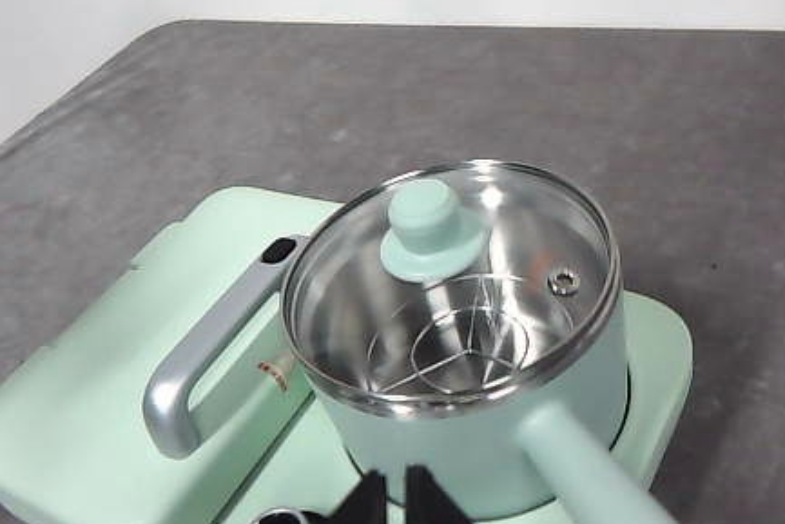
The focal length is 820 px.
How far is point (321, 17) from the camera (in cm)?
94.7
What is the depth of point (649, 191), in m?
0.596
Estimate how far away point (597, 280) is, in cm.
35.7
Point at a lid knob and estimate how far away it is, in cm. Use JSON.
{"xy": [436, 238], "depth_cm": 35.3}
